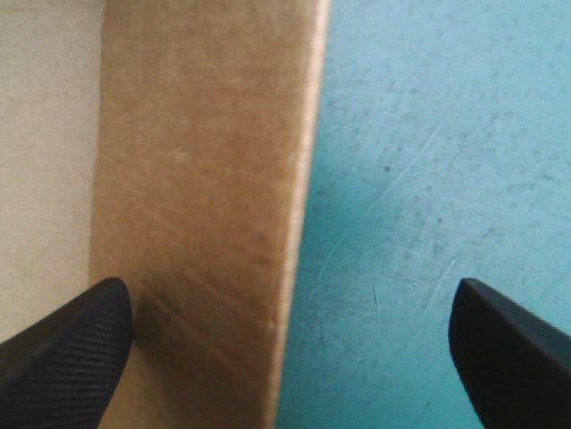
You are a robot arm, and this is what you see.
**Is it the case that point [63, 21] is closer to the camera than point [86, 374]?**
no

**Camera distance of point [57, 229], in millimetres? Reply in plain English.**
I'd say 187 mm.

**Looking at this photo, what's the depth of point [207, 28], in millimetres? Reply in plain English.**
Looks like 101 mm.

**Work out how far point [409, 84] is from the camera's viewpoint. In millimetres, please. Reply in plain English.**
Roughly 181 mm from the viewpoint.

